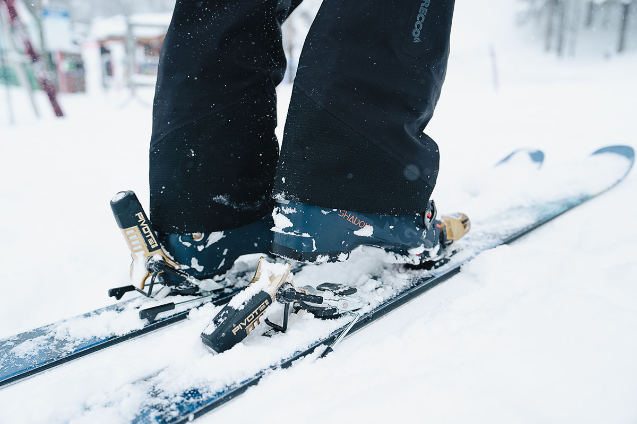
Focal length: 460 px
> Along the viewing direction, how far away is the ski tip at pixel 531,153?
113.8cm.
